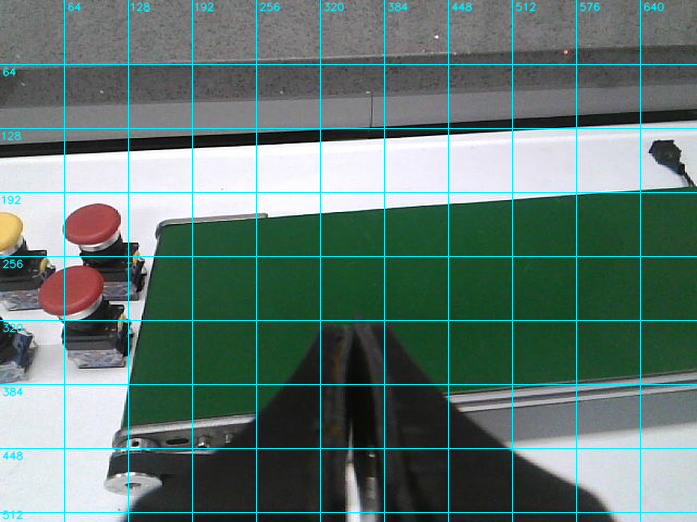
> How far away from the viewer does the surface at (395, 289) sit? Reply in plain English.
34.3 cm, roughly.
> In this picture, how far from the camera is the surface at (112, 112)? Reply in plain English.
Depth: 52.5 cm.
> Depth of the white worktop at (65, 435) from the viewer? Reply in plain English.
Roughly 34.4 cm.
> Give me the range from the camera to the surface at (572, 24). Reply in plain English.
It's roughly 53.5 cm from the lens.
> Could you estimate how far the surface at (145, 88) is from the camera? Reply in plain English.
50.3 cm, roughly.
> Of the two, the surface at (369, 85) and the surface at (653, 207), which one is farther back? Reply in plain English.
Probably the surface at (369, 85).
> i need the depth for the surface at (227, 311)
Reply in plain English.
33.1 cm from the camera.
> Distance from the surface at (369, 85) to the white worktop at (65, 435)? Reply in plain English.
~38.1 cm
